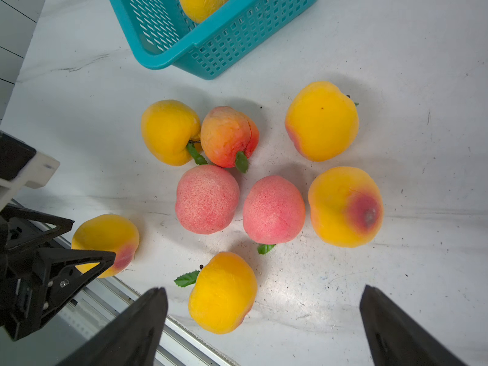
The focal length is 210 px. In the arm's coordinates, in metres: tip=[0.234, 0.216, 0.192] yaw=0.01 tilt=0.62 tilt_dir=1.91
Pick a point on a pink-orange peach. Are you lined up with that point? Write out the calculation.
Pink-orange peach: pixel (273, 214)
Spot straight below the gripper: (294, 242)
Gap right in the picture ≈ -0.016 m
Gap up in the picture ≈ 0.035 m
Picture right, in the arm's axes = (cos(yaw), sin(yaw)) = (cos(0.01), sin(0.01)) = (1.000, 0.010)
Picture up, in the arm's axes = (-sin(yaw), cos(yaw)) = (-0.010, 1.000)
Move = gap right × picture right + gap up × picture up = -0.016 × (1.000, 0.010) + 0.035 × (-0.010, 1.000) = (-0.016, 0.035) m
Target = tip + move = (0.234, 0.216) + (-0.016, 0.035) = (0.218, 0.251) m
Distance to move = √((-0.016)² + 0.035²) = 0.038 m
Lined up (within 0.02 m)? 0.038 ≥ 0.02, so no
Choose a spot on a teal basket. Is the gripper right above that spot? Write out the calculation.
Teal basket: pixel (192, 42)
Spot straight below the gripper: (294, 242)
Gap right in the picture ≈ -0.088 m
Gap up in the picture ≈ 0.190 m
Picture right, in the arm's axes = (cos(yaw), sin(yaw)) = (cos(0.01), sin(0.01)) = (1.000, 0.010)
Picture up, in the arm's axes = (-sin(yaw), cos(yaw)) = (-0.010, 1.000)
Move = gap right × picture right + gap up × picture up = -0.088 × (1.000, 0.010) + 0.190 × (-0.010, 1.000) = (-0.090, 0.189) m
Target = tip + move = (0.234, 0.216) + (-0.090, 0.189) = (0.144, 0.405) m
Distance to move = √((-0.090)² + 0.189²) = 0.209 m
Lined up (within 0.02 m)? 0.209 ≥ 0.02, so no
